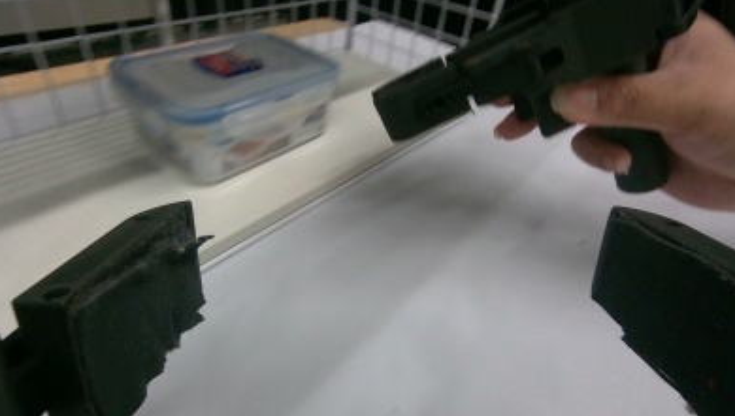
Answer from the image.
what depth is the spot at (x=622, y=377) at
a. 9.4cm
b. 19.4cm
b.
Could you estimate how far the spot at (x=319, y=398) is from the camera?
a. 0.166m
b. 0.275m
a.
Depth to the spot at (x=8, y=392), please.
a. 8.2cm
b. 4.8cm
b.
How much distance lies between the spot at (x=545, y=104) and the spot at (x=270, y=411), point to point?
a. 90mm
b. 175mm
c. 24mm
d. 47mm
b.
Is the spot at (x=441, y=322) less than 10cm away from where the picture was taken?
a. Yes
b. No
b.
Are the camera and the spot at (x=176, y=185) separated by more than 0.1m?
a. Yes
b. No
a.
